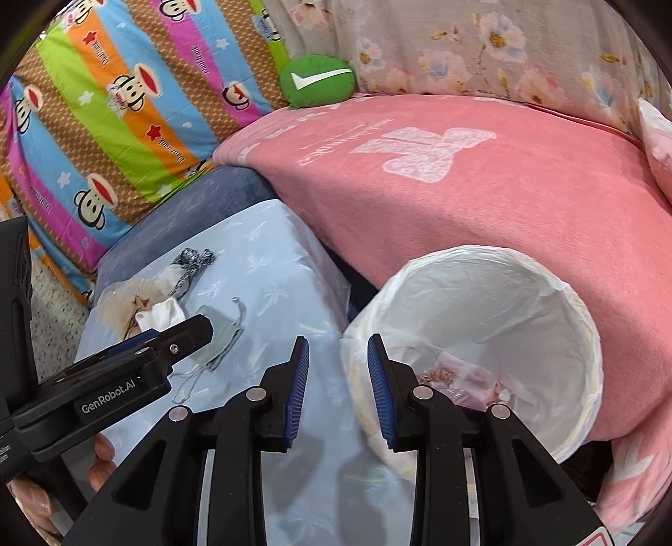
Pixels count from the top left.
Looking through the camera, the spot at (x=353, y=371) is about 0.213 metres away.
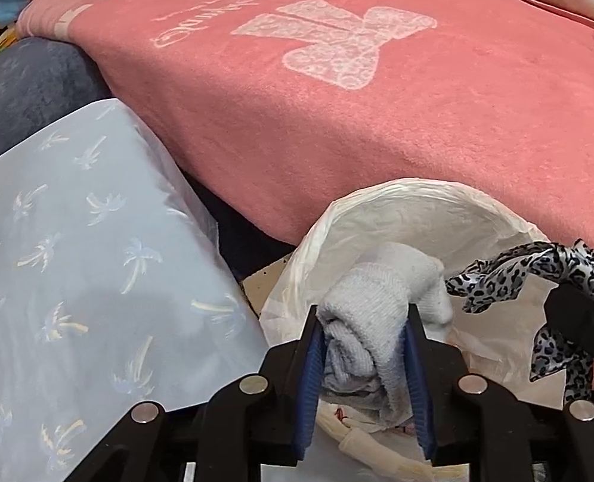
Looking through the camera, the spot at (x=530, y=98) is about 0.359 metres away.
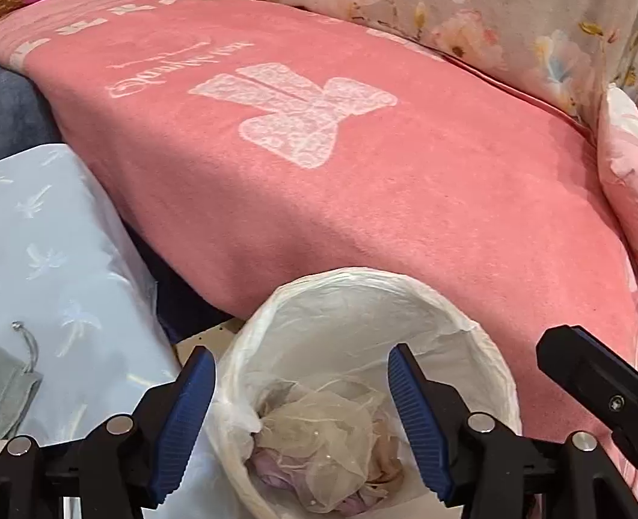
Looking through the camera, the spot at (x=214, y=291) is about 0.476 metres away.
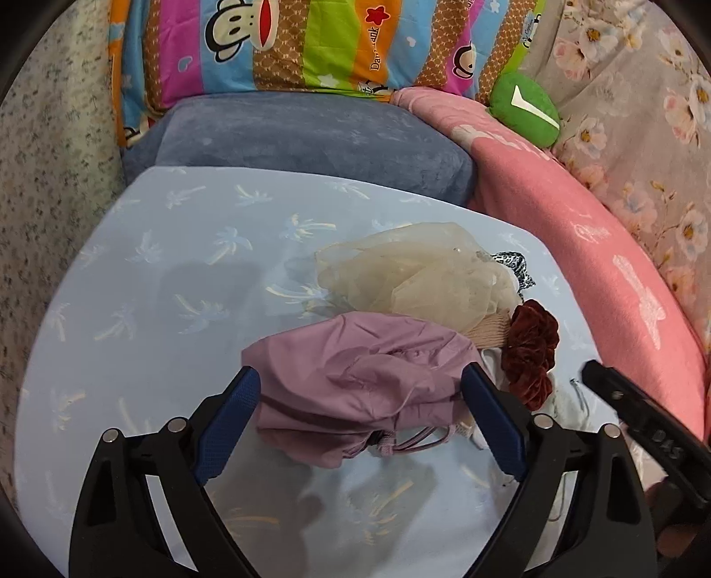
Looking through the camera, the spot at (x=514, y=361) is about 0.157 metres away.
